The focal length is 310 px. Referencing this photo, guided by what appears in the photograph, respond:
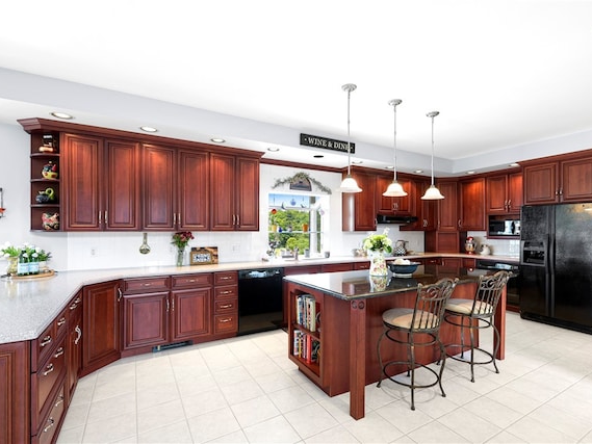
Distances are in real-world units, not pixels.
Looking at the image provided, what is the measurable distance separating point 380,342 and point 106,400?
2.31 metres

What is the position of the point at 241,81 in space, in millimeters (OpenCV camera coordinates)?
(-486, -1273, 2819)

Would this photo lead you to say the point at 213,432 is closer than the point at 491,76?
Yes

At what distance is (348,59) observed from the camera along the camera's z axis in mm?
2426

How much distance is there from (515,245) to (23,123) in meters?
7.21

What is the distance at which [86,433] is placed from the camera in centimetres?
215

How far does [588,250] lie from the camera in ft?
12.7

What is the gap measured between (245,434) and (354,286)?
4.24 feet

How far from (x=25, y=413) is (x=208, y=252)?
272 cm

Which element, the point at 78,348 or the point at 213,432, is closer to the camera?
the point at 213,432

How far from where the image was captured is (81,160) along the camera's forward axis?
3.35 meters

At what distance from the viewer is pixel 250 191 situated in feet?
14.1

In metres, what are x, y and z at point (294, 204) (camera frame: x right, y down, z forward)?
(-0.01, -0.29, 5.16)

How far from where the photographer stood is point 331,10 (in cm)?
188

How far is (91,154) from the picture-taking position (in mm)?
3396

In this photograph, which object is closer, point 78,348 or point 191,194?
point 78,348

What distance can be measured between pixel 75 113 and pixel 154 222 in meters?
1.32

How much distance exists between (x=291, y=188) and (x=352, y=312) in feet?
10.0

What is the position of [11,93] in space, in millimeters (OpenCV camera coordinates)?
(-2398, -1091, 2702)

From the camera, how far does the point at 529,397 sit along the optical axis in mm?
2460

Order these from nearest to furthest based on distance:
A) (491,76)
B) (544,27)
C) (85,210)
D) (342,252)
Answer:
(544,27) < (491,76) < (85,210) < (342,252)

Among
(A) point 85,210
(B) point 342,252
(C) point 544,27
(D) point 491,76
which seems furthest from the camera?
(B) point 342,252

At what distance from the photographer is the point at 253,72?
2648mm
